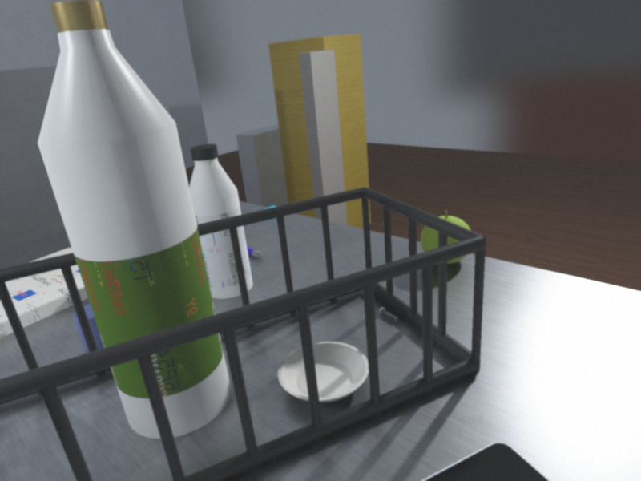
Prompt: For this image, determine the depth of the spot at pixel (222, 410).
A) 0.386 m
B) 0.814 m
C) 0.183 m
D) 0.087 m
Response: A

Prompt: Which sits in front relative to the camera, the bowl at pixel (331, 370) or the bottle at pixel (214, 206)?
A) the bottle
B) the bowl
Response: B

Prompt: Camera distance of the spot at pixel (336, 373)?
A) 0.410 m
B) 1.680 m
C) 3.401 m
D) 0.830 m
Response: A

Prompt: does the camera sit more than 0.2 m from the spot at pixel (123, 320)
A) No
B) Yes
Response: B

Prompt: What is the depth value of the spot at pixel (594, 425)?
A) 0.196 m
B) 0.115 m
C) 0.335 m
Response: C

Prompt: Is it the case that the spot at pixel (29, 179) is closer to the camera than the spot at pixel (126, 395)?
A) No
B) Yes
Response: A

